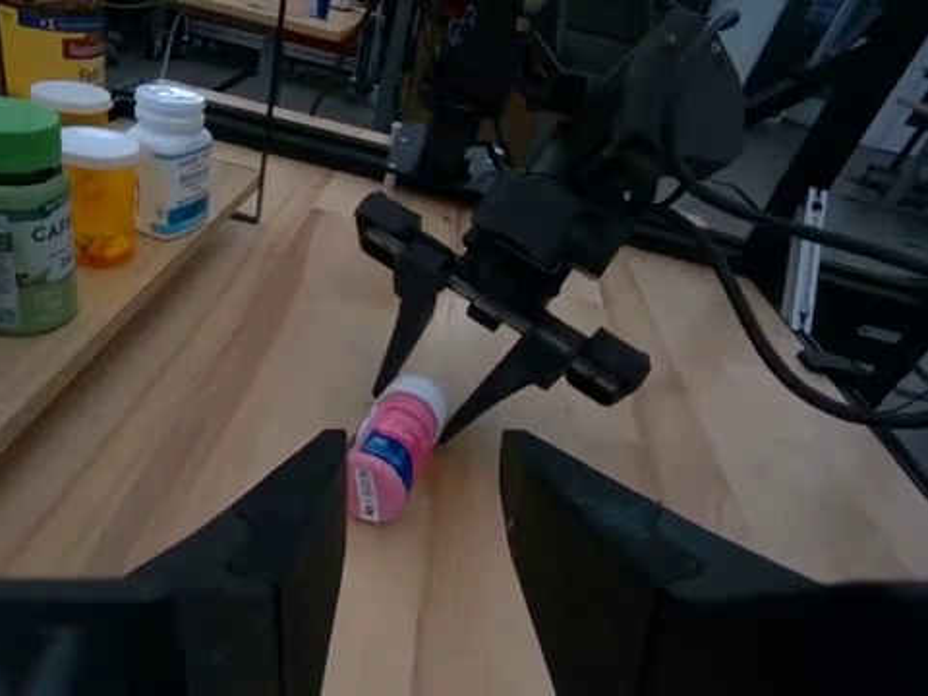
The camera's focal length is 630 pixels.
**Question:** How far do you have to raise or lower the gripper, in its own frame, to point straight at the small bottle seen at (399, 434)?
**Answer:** Down: 8.1 centimeters

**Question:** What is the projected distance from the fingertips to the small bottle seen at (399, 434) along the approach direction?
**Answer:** About 16.8 centimeters

